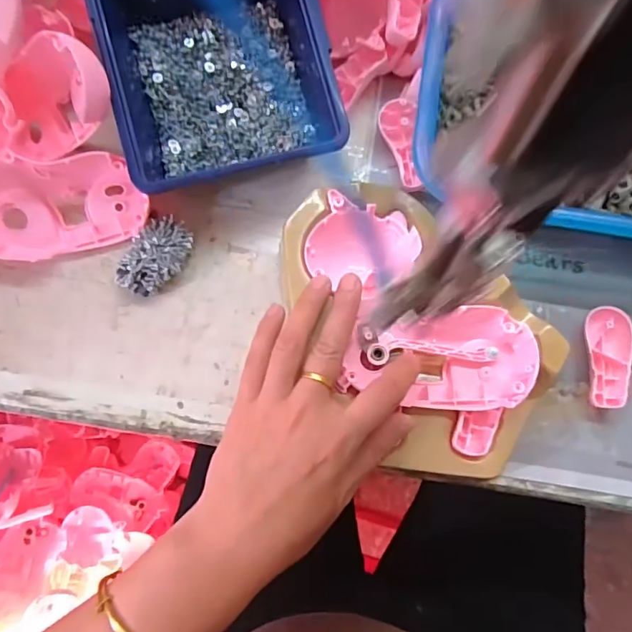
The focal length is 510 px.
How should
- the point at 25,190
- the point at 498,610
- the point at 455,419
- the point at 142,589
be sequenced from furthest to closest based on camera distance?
the point at 498,610 → the point at 25,190 → the point at 455,419 → the point at 142,589

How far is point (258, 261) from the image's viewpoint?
0.365m

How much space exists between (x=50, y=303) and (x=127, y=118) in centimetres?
13.8

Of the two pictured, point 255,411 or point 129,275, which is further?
point 129,275

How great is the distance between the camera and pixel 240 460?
267mm

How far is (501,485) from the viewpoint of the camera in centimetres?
33.5

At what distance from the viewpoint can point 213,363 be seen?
1.153 ft

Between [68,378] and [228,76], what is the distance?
24.2cm

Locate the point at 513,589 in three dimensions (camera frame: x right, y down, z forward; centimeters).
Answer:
(15.5, 21.3, 40.5)

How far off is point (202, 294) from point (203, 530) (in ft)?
0.525

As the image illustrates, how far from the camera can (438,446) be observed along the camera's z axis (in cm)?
31.3

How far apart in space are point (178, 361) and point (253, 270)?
0.266 feet

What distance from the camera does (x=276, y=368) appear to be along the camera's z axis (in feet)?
0.912

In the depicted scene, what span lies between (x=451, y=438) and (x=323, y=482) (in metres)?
0.093

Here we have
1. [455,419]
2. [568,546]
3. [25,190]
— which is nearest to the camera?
[455,419]

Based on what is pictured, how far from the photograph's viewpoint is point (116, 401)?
1.124 ft

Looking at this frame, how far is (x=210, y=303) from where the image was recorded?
0.358m

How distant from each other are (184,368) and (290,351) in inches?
4.18

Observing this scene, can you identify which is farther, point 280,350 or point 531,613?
point 531,613

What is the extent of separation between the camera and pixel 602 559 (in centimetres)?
100.1

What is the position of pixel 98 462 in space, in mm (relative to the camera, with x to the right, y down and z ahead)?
(-304, 204, 723)

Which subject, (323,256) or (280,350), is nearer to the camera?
(280,350)

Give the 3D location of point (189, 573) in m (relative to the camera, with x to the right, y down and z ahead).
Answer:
(-0.060, 0.121, 0.245)
